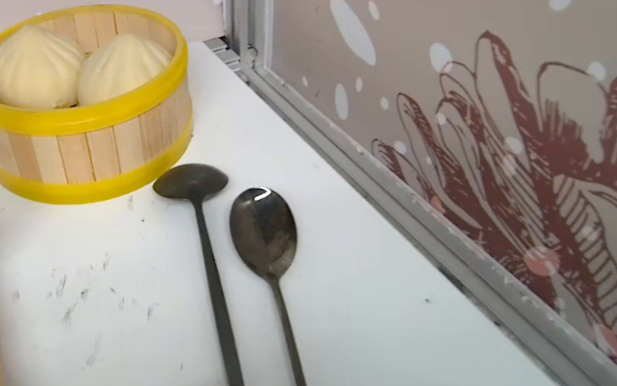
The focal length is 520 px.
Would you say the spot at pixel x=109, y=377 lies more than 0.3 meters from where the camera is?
no
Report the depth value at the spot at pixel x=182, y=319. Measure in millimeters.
269
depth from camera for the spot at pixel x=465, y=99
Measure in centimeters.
37.3
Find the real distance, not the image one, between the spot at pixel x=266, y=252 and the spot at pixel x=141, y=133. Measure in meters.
0.109
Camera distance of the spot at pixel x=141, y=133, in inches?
12.6
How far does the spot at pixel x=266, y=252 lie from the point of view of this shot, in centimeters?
29.8
